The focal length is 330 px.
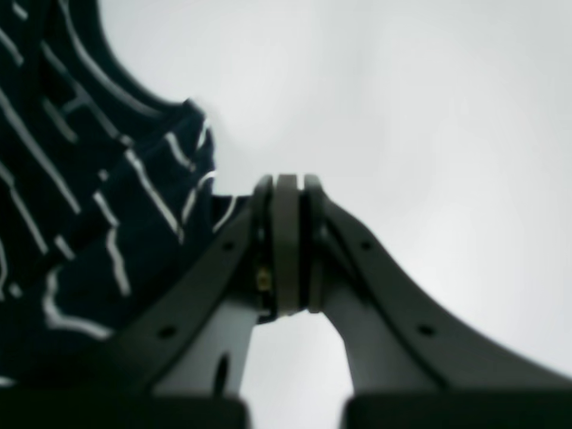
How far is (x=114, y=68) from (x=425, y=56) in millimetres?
257

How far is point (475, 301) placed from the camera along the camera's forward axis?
0.26 metres

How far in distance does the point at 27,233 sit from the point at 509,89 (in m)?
0.40

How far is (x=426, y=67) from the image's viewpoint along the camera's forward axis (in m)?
0.28

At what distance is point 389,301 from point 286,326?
193 mm

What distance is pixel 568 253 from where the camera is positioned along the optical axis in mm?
274

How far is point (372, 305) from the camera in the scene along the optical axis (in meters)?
0.07

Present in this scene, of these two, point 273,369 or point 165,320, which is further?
point 273,369

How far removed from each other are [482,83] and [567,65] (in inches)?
3.68

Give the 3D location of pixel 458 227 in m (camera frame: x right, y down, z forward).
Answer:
(0.144, 0.011, 0.267)

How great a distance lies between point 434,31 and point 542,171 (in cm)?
15.7

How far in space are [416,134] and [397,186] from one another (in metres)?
0.05

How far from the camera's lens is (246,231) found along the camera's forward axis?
0.09m

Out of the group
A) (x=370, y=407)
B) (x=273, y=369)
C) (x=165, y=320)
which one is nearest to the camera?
(x=370, y=407)

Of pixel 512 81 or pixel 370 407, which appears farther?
pixel 512 81

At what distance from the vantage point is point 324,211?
0.318ft

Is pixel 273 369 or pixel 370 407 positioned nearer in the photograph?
pixel 370 407

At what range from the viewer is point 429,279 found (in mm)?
260

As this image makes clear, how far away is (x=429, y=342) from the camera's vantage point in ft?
0.18

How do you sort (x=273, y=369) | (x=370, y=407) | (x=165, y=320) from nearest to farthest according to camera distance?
(x=370, y=407) → (x=165, y=320) → (x=273, y=369)

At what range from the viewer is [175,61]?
0.26 metres

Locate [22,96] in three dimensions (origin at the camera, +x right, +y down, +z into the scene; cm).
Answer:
(-20.0, -8.9, 25.3)

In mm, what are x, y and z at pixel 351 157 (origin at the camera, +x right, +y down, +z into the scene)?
(54, -46, 265)
